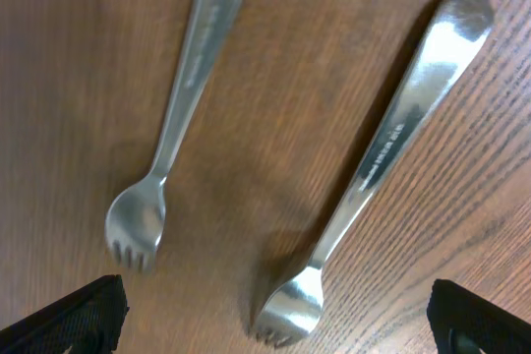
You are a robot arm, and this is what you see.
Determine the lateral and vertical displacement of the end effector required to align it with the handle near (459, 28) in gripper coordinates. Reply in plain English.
Aligning the claw with the handle near (459, 28) in the tool frame takes 0.061 m right and 0.072 m up.
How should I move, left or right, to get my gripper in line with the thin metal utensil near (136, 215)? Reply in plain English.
The thin metal utensil near (136, 215) is positioned to the gripper's left.
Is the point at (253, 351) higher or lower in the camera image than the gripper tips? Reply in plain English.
In the camera image, the point at (253, 351) appears lower than the gripper tips.
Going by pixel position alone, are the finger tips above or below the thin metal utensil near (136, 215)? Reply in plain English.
The finger tips appear below the thin metal utensil near (136, 215) in the picture.
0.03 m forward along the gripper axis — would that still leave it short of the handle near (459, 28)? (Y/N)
Y
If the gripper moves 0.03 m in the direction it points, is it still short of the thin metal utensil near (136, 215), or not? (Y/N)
Y
